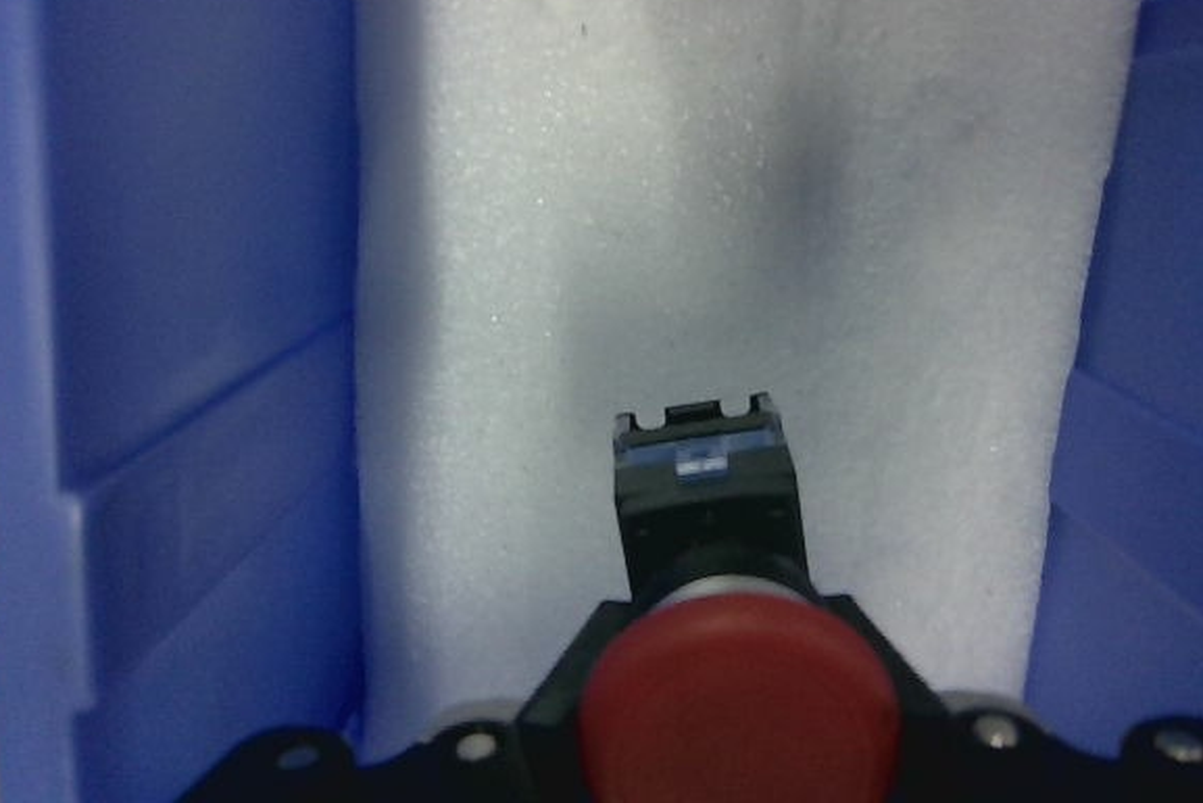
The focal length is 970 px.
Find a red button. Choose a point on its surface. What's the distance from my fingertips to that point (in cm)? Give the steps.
Where the fingertips would meet: pixel (720, 652), depth ≈ 16.0 cm
Red button: pixel (734, 697), depth ≈ 11.1 cm
Ahead = object depth - fingertip depth = 11.1 - 16.0 = -4.9 cm
Right of the fingertips ≈ -0.2 cm
Down from the fingertips ≈ -1.2 cm
Straight-line distance = √(ahead² + right² + down²) = √((-4.9)² + (-0.2)² + (-1.2)²) = 5.0 cm
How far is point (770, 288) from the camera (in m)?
0.22
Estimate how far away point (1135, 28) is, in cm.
21.0
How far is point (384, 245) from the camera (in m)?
0.21
